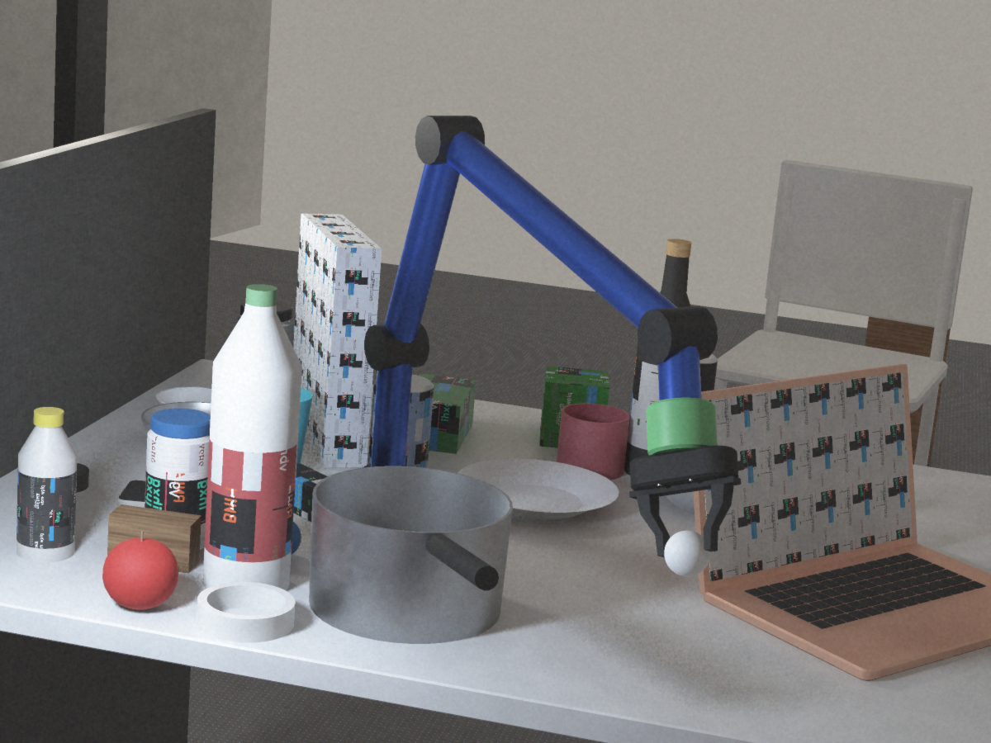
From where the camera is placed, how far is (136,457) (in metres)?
2.295

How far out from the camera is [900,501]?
85.75 inches

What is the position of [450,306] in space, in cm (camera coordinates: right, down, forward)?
(-15.0, -21.6, 628.9)

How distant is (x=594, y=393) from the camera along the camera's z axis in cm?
245.7

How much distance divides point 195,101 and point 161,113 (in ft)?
0.725

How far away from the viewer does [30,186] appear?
2.152m

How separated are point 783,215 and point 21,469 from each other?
2597mm

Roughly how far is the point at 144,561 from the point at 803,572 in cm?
72.2

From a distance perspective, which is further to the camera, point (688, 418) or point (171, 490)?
point (171, 490)

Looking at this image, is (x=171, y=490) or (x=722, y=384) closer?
(x=171, y=490)

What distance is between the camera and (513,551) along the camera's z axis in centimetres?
209.0

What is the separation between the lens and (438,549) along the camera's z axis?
1.750m

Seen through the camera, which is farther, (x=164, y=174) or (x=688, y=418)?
(x=164, y=174)

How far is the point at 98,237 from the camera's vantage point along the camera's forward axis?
2.350 meters

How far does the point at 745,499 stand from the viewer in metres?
2.024

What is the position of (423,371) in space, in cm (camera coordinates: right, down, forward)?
(-20.9, -0.1, 547.4)

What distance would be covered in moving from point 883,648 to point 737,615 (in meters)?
0.156

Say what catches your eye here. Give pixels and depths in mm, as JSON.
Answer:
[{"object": "pot", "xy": [408, 565], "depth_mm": 1799}, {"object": "block", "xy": [160, 529], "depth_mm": 1942}]
